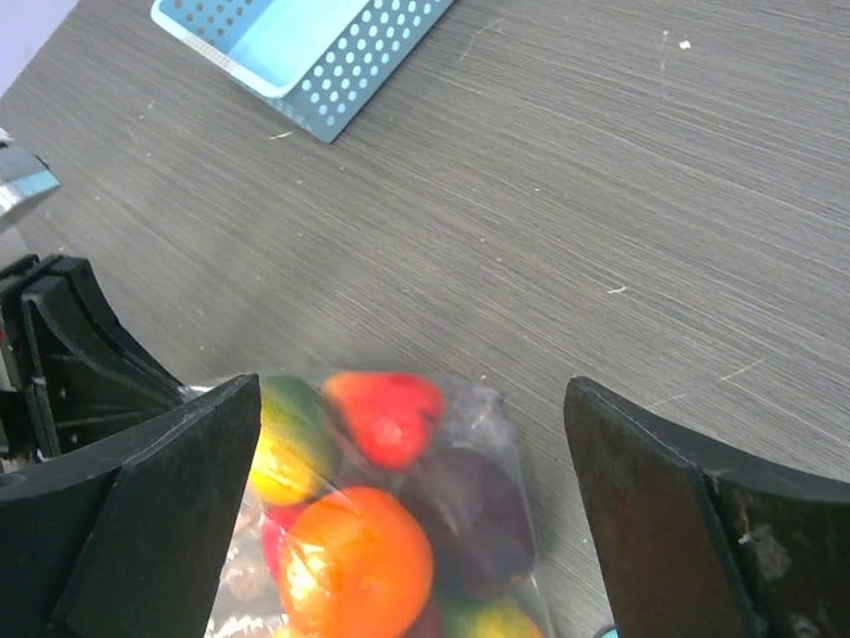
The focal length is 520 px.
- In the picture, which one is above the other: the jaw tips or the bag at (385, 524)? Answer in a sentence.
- In the picture, the jaw tips are above the bag at (385, 524).
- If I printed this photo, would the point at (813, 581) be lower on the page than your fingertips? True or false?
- True.
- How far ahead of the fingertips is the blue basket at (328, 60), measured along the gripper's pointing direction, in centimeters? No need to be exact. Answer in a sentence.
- Counting only the direction the gripper points, the blue basket at (328, 60) is ahead of the jaw tips by 34 cm.
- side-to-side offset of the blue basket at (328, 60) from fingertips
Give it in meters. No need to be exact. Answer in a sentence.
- With respect to the gripper tips, the lateral displacement of the blue basket at (328, 60) is 0.07 m left.
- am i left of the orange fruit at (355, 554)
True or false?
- False.
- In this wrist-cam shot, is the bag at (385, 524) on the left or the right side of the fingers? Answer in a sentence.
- Relative to my fingers, the bag at (385, 524) is on my left.
